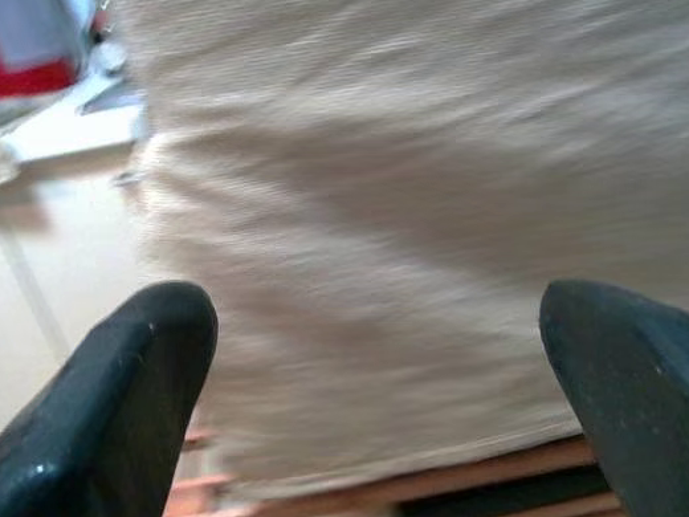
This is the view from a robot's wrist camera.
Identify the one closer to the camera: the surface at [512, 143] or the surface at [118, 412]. the surface at [118, 412]
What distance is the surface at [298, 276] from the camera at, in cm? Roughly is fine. 28 cm
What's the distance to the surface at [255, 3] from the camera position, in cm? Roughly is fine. 21 cm
